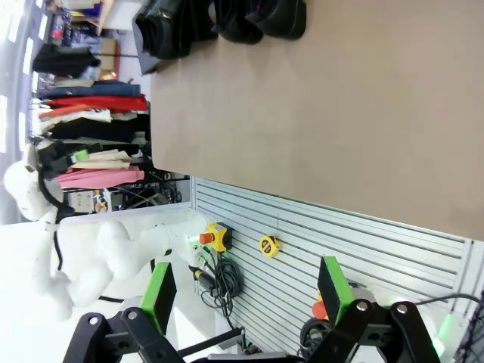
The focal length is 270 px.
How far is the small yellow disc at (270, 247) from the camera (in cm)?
76.1
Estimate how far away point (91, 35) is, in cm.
521.8
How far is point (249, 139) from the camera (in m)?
0.585
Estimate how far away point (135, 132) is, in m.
1.847
